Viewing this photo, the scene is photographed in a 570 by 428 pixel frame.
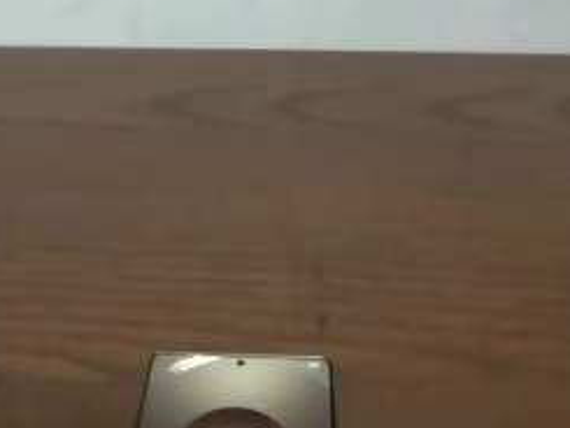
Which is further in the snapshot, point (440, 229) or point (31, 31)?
point (31, 31)

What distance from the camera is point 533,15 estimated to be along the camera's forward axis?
0.63 meters

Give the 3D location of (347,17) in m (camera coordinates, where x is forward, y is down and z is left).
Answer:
(0.614, -0.162, -0.052)

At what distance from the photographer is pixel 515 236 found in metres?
0.41

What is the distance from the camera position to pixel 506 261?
39.8 cm

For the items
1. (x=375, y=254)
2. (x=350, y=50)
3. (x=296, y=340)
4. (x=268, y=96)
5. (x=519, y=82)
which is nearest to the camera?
(x=296, y=340)

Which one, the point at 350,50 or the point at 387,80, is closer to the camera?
the point at 387,80

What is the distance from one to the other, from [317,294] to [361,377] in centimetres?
5.4

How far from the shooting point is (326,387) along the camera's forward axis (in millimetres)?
322

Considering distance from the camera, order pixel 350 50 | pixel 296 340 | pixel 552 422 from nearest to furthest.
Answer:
pixel 552 422, pixel 296 340, pixel 350 50

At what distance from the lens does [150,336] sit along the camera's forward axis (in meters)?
0.34

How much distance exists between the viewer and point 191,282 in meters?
0.37

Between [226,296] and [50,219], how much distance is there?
11.3cm

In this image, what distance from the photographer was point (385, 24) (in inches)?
24.39

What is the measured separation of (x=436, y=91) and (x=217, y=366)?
1.018 feet

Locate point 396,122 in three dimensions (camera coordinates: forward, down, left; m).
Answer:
(0.513, -0.063, -0.076)

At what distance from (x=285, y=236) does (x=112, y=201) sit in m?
0.10

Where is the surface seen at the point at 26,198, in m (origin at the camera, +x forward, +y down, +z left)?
(0.422, -0.009, 0.145)

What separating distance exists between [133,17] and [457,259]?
34.4 centimetres

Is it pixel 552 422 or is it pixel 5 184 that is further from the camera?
pixel 5 184

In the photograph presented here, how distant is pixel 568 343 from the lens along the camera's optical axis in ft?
1.15

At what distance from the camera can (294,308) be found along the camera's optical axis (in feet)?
1.19

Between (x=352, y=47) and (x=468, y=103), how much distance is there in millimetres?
128
